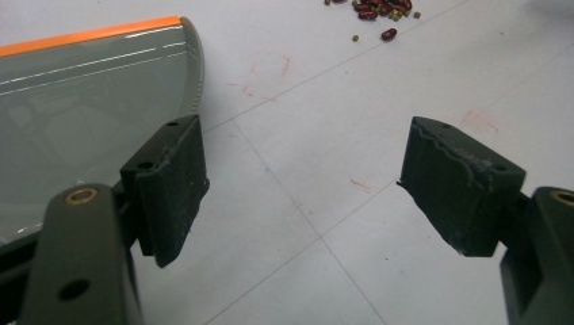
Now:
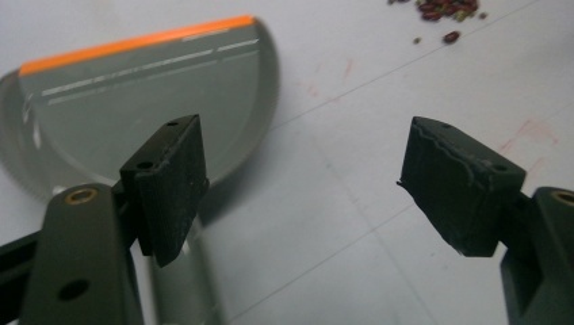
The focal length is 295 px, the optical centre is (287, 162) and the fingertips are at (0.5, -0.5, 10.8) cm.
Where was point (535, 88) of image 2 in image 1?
[472, 80]
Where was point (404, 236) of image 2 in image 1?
[353, 242]
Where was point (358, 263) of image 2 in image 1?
[304, 277]
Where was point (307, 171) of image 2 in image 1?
[244, 177]
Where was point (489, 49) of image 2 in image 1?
[426, 45]
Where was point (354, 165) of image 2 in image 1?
[295, 168]
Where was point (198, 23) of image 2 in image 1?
[117, 24]
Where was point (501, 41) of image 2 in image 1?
[437, 37]
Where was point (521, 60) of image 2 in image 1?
[457, 54]
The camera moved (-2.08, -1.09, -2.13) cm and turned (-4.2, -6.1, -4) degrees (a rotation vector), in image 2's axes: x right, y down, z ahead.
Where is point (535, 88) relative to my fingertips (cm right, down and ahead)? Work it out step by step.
Same point in image 1: (472, 80)
Lens distortion: small
Corrected for the turn = (472, 80) rotated by (4.2, 6.1, 4) degrees = (531, 64)
Disparity in y = 64 - 88 = -24 px
Pixels from centre = 64 - 162 = -98 px
Depth = (focal length × move down - pixels from centre × move ahead) / disparity = (295 × (-1.09) - (-98) × (-2.13)) / (-24) = (-321.55 - 208.74) / (-24) = -530.29 / (-24) = 22.1 cm
Right of the camera ≈ 18.8 cm
Down from the camera ≈ -5.6 cm
Offset = (right, down, depth) - fingertips = (18.8, -5.6, 22.1) - (0.5, -0.5, 10.8) = (18.3, -5.1, 11.3) cm
Would closing now pinch that exact spot? no
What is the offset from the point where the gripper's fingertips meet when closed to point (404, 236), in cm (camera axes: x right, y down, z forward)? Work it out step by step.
Same point in image 1: (353, 242)
Lens distortion: small
Corrected for the turn = (353, 242) rotated by (4.2, 6.1, 4) degrees = (380, 227)
Disparity in x = 380 - 404 = -24 px
Pixels from centre = 380 - 287 = 93 px
Depth = (focal length × move right - pixels from centre × move ahead) / disparity = (295 × (-2.08) - 93 × (-2.13)) / (-24) = (-613.6 - (-198.09)) / (-24) = -415.51 / (-24) = 17.3 cm
Right of the camera = (x - centre x) × depth / focal length = (404 - 287) × 17.3 / 295 = 6.9 cm
Down from the camera = (y - centre y) × depth / focal length = (236 - 162) × 17.3 / 295 = 4.3 cm
Offset = (right, down, depth) - fingertips = (6.9, 4.3, 17.3) - (0.5, -0.5, 10.8) = (6.4, 4.8, 6.5) cm
Would closing now pinch that exact spot? no
